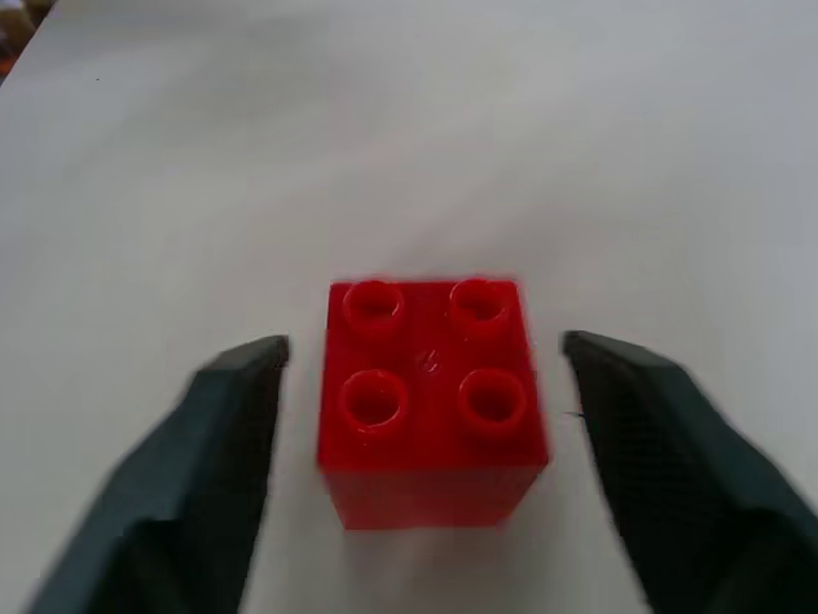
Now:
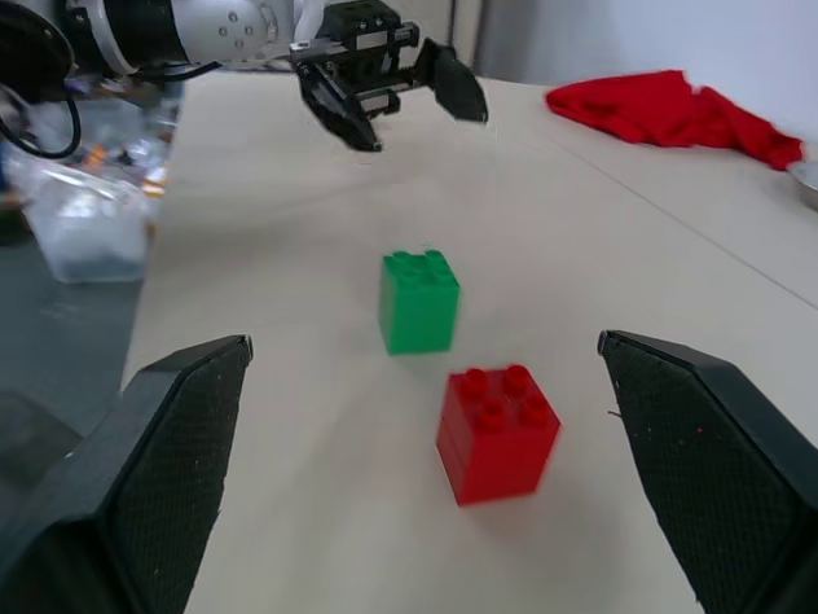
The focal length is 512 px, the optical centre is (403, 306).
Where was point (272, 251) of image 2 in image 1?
[209, 33]
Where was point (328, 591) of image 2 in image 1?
out of view
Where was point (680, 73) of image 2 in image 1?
out of view
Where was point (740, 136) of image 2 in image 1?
out of view
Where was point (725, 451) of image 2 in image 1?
on the gripper
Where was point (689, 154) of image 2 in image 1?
out of view
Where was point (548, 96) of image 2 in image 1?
out of view
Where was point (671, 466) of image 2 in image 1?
on the gripper
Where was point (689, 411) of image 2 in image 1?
on the gripper
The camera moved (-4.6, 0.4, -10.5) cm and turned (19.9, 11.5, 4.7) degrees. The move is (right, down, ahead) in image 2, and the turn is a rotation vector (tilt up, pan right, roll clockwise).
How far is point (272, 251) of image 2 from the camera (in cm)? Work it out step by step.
In image 1: (209, 33)
Lens distortion: small
Without the rotation = (209, 33) rotated by (-19.9, -11.5, -4.7) degrees = (95, 237)
Disparity in x = 95 - 272 = -177 px
Pixels from centre = 95 - 403 = -308 px
Depth = (focal length * move right - pixels from centre * move ahead) / disparity = (512 * (-4.6) - (-308) * (-10.5)) / (-177) = (-2355.2 - 3234) / (-177) = -5589.2 / (-177) = 31.6 cm
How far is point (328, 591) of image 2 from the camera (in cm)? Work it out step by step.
In image 1: out of view, so can't triangulate
Estimated depth ~ 15.1 cm
